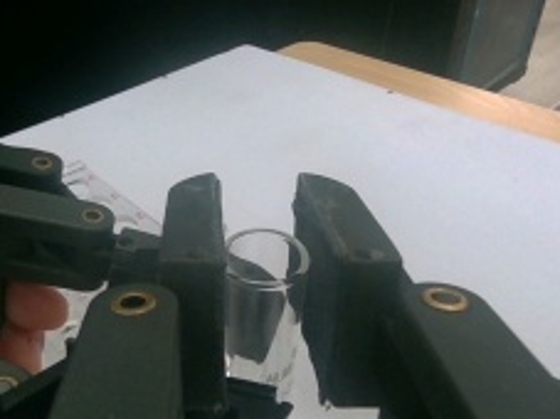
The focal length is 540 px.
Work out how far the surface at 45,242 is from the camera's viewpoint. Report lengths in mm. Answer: Somewhere near 115 millimetres.
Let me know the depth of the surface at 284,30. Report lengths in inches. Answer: Depth: 62.2 inches.
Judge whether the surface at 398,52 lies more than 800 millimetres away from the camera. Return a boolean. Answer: true
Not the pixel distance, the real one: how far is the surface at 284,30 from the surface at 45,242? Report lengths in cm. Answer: Estimated: 155.9 centimetres.
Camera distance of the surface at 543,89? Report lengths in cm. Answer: Around 220.4 centimetres.
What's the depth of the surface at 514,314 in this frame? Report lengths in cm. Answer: The depth is 30.8 centimetres.
